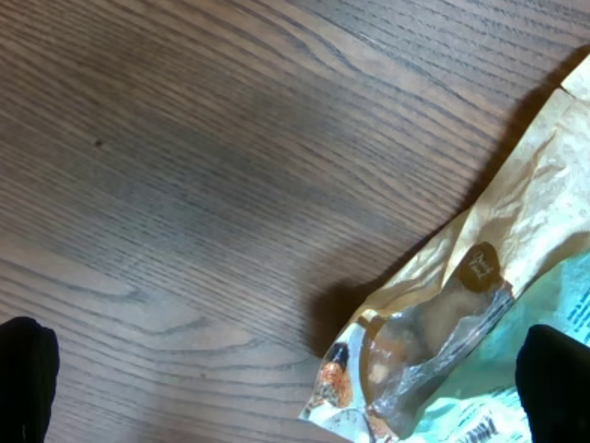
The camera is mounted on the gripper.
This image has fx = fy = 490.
Input: Is the teal packet at [589, 299] further left than the gripper is? Return a boolean.
Output: false
Input: Ignoring left-right and up-down, how far ahead of the fingers along the gripper's pointing direction is the teal packet at [589, 299]? Reply in plain English.
Output: About 8.5 cm.
